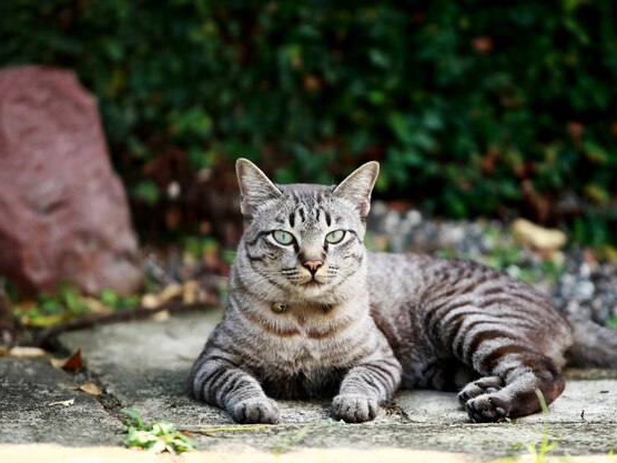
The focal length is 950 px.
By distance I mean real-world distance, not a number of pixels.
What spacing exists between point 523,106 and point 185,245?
117 inches

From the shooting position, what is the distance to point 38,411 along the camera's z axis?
3839mm

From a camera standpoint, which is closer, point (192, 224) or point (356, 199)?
point (356, 199)

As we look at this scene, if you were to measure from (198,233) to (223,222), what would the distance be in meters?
0.25

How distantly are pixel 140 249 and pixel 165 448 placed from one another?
437 cm

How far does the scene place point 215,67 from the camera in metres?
7.74

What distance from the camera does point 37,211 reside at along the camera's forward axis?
261 inches

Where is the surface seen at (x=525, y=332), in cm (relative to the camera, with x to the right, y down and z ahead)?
(101, 47, 439)

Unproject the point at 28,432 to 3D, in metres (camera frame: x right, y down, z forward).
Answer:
(-1.02, 0.73, 3.46)

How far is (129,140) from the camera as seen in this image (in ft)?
25.2

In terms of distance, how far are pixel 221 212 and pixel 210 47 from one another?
1354 millimetres

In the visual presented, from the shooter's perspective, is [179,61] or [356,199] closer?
[356,199]

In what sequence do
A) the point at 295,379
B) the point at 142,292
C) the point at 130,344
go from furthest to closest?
the point at 142,292
the point at 130,344
the point at 295,379

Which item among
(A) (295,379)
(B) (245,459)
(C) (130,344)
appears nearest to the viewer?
(B) (245,459)

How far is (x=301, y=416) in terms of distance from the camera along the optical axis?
3891mm

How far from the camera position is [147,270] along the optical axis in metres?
7.31

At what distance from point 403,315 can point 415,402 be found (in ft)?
1.95

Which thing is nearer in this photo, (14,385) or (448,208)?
(14,385)

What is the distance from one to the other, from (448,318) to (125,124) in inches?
159

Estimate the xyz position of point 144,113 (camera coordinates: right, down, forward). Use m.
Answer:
(-1.33, -0.96, 7.71)

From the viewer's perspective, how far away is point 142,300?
6.83 meters

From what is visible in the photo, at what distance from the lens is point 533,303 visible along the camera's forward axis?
464 cm

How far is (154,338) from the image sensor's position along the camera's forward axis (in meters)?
5.61
